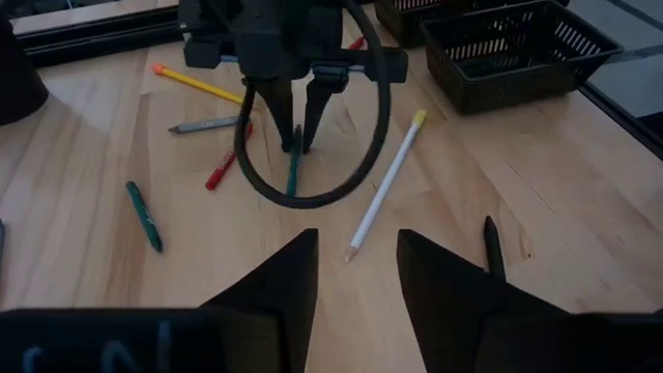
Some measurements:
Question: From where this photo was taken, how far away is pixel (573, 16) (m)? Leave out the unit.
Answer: 0.340

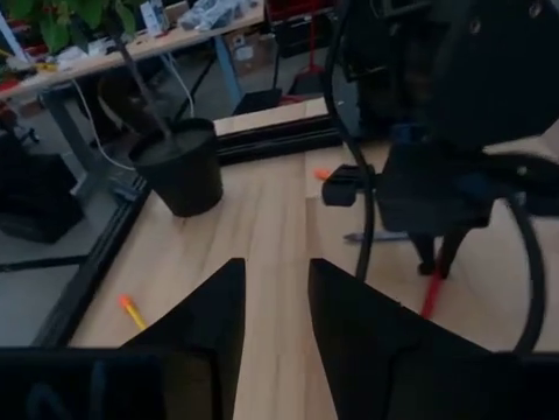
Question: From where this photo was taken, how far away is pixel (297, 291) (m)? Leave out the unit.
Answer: 0.368

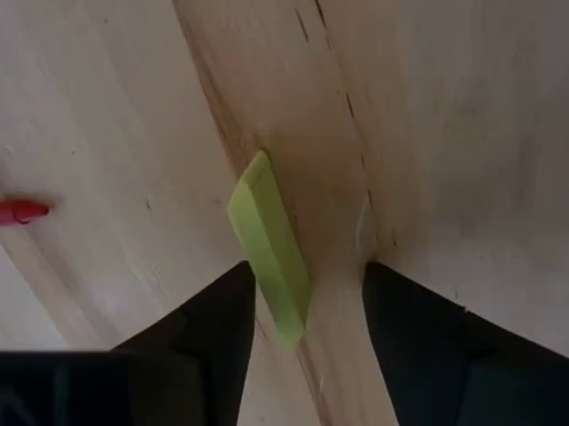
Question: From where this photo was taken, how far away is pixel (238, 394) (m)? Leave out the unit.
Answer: 0.083

